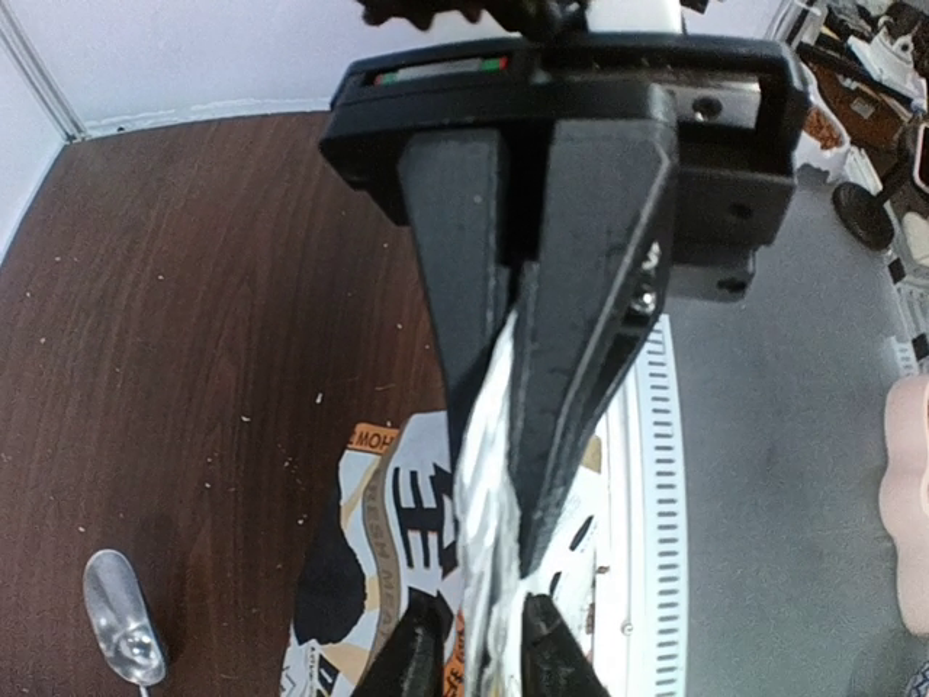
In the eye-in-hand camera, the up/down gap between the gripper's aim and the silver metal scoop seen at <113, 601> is 19.4 cm down.
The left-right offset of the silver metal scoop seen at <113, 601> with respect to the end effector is 28.3 cm left.
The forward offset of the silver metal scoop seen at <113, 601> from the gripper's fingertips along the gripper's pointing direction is 10.8 cm.
